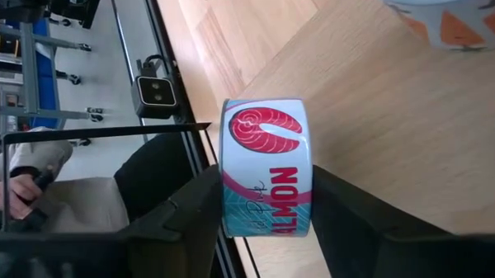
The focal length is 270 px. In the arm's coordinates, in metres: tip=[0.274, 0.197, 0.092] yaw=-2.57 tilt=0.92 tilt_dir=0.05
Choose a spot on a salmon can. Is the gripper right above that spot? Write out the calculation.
Salmon can: pixel (268, 170)
Going straight down, the gripper lands at: (267, 173)
Gap right in the image ≈ 0.012 m
Gap up in the image ≈ 0.003 m
Image right, in the arm's axes = (cos(yaw), sin(yaw)) = (cos(-2.57), sin(-2.57)) = (-0.841, -0.541)
Image up, in the arm's axes = (-sin(yaw), cos(yaw)) = (0.541, -0.841)
Move = gap right · image right + gap up · image up = 0.012 · (-0.841, -0.541) + 0.003 · (0.541, -0.841) = (-0.008, -0.009) m
Goal = tip + move = (0.274, 0.197) + (-0.008, -0.009) = (0.266, 0.188) m
Length of the move = √((-0.008)² + (-0.009)²) = 0.012 m
Lined up (within 0.02 m)? 0.012 < 0.02, so yes
